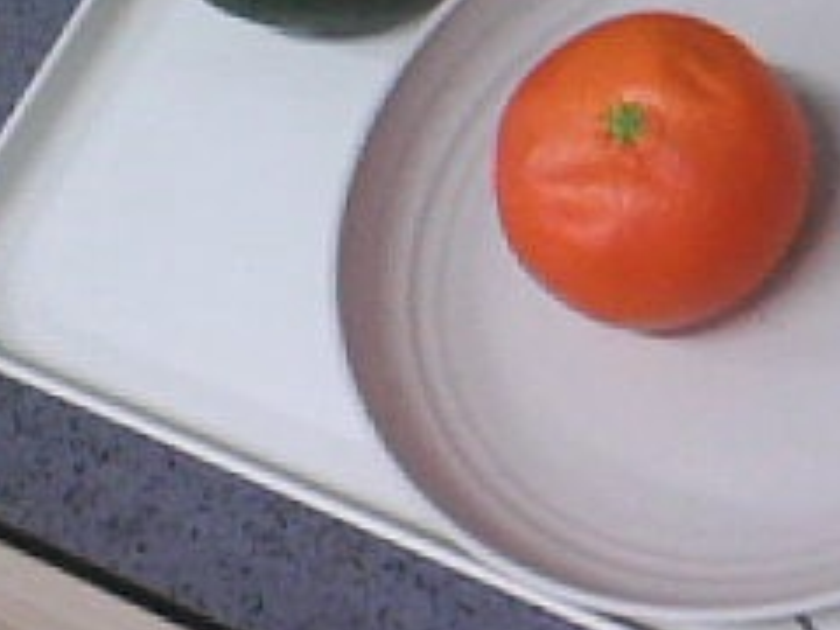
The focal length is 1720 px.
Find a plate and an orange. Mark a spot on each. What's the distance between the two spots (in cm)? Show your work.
Plate: at (789, 460), depth ≈ 39.6 cm
Orange: at (649, 173), depth ≈ 36.6 cm
Gap across the image ≈ 6.9 cm
Depth gap = 39.6 − 36.6 = 3.0 cm
Straight-line distance = √(gap across the image² + depth gap²) = √(6.9² + 3.0²) = 7.5 cm
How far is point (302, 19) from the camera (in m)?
0.450
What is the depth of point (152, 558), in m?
0.431
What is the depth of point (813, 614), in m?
0.381
